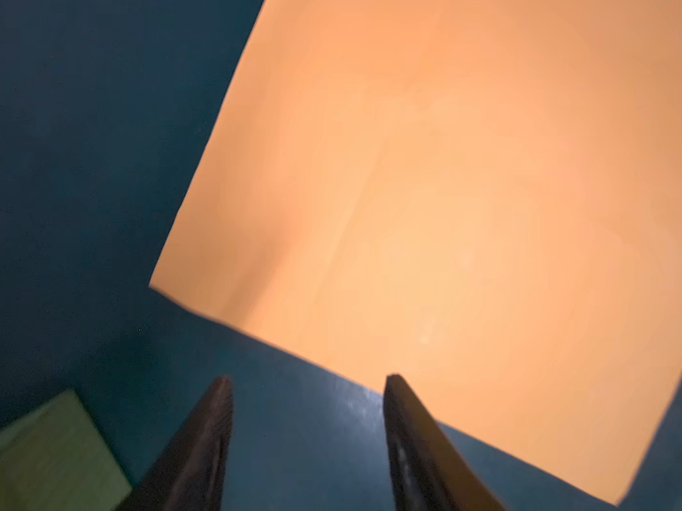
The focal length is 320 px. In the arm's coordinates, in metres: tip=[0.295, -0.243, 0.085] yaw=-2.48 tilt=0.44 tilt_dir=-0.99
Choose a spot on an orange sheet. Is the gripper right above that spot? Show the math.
Orange sheet: pixel (480, 185)
Going straight down, the gripper lands at: (304, 317)
Error right in the picture ≈ 0.091 m
Error up in the picture ≈ 0.063 m
Picture right, in the arm's axes = (cos(yaw), sin(yaw)) = (cos(-2.48), sin(-2.48)) = (-0.789, -0.614)
Picture up, in the arm's axes = (-sin(yaw), cos(yaw)) = (0.614, -0.789)
Move = error right × picture right + error up × picture up = 0.091 × (-0.789, -0.614) + 0.063 × (0.614, -0.789) = (-0.033, -0.106) m
New position = tip + move = (0.295, -0.243) + (-0.033, -0.106) = (0.262, -0.349) m
Length of the move = √((-0.033)² + (-0.106)²) = 0.111 m
Lined up (within 0.02 m)? 0.111 ≥ 0.02, so no
